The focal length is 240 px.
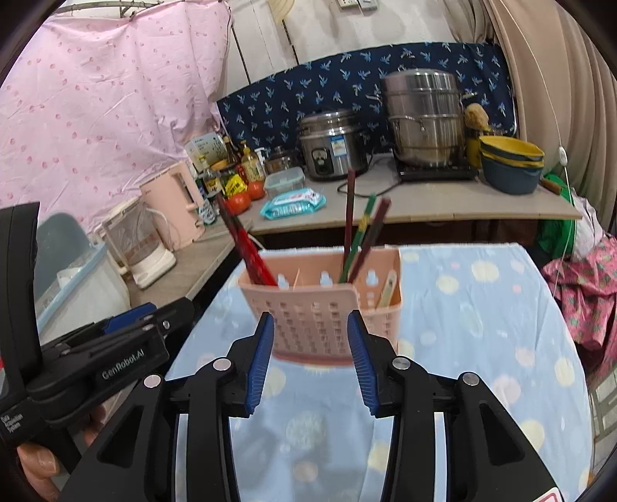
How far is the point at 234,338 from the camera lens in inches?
15.16

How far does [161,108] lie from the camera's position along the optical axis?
2.394ft

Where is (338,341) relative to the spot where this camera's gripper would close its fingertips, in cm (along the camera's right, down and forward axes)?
(3.4, 6.4, 15.2)

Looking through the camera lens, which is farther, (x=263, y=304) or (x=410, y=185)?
(x=410, y=185)

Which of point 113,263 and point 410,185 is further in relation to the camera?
point 410,185

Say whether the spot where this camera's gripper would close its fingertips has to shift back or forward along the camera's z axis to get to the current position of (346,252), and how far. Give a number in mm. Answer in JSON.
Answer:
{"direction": "forward", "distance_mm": 139}

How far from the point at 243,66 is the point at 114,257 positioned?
3.714 feet

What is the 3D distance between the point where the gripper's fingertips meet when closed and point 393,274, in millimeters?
180

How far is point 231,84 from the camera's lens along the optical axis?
1018 millimetres

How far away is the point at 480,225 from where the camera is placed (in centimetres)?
61.1

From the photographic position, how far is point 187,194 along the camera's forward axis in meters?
0.656

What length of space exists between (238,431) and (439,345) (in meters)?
0.303

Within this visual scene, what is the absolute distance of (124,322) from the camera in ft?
0.481

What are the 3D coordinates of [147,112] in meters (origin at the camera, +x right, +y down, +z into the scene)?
(-0.651, -0.586, 0.651)

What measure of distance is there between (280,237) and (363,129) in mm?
691

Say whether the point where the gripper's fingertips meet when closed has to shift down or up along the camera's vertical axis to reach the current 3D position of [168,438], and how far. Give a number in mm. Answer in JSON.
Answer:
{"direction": "down", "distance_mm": 20}

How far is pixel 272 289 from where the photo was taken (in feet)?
0.816

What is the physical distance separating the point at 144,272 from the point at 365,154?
869 mm

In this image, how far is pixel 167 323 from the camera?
0.137 meters

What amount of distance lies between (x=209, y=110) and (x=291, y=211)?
818 millimetres

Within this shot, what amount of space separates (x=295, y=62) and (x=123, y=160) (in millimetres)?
909

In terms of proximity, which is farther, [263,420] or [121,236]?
[121,236]

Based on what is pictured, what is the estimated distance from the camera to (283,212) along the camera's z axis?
70.0cm

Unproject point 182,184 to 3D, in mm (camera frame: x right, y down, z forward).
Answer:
(-393, -233, 640)

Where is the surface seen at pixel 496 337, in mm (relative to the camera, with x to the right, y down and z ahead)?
(276, 115, 259)

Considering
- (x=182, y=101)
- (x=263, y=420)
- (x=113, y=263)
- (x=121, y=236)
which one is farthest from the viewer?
(x=182, y=101)

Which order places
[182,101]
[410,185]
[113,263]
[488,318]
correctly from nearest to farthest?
1. [488,318]
2. [113,263]
3. [410,185]
4. [182,101]
